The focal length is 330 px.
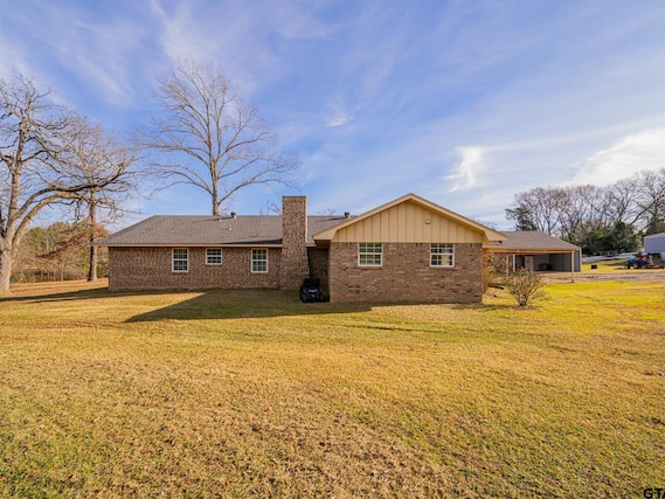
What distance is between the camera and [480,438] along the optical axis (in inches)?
139

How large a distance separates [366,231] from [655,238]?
5015 cm

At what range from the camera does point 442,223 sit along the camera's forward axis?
13223 millimetres

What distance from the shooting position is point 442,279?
523 inches

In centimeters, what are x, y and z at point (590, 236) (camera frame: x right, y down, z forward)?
(3858, -188, 4965)

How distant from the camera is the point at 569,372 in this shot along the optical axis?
558cm

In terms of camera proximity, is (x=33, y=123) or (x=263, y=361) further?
(x=33, y=123)

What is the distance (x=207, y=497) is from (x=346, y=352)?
426cm

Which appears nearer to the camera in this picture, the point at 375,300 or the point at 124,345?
the point at 124,345

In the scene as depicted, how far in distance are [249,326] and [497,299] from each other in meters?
10.6

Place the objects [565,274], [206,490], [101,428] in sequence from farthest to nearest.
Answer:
[565,274], [101,428], [206,490]

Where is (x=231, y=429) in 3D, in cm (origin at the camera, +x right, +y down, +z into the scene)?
(-113, 201, 361)

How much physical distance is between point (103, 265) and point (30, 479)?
37106 mm

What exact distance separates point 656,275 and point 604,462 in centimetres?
2926

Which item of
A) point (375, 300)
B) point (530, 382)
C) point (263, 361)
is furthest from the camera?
point (375, 300)

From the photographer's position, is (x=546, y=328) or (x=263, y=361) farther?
(x=546, y=328)

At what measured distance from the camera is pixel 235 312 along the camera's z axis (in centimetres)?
1077

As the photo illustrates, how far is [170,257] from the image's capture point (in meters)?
17.1

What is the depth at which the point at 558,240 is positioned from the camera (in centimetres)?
3040

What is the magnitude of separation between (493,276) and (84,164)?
25.9 m

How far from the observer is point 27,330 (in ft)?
27.5

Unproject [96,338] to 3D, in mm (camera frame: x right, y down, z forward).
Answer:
(-5591, 2106, 7583)

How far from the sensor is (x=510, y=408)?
13.8 feet
